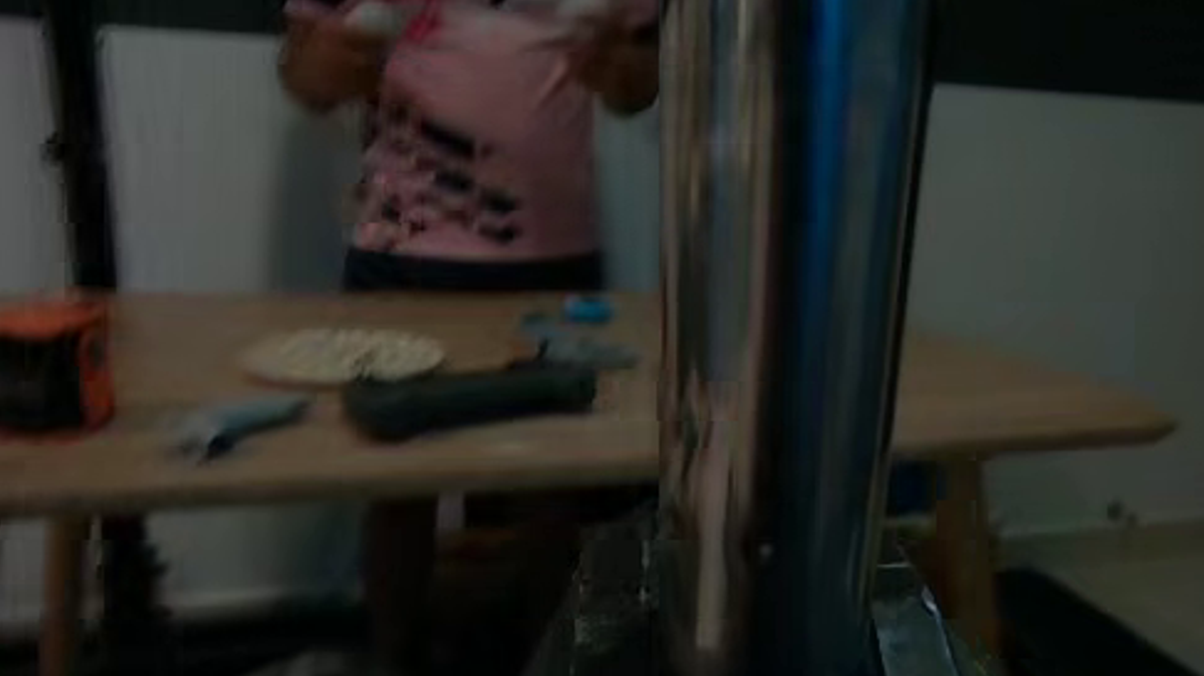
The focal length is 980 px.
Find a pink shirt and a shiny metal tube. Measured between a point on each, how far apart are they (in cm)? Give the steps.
Pink shirt: at (479, 130), depth ≈ 108.1 cm
Shiny metal tube: at (776, 570), depth ≈ 6.9 cm
Offset across the image ≈ 40.7 cm
Depth offset = 108.1 - 6.9 = 101.2 cm
Straight-line distance = √(offset across the image² + depth offset²) = √(40.7² + 101.2²) = 109.1 cm
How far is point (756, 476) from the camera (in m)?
0.07
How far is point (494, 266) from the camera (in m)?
1.13
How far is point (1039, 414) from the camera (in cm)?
83.3
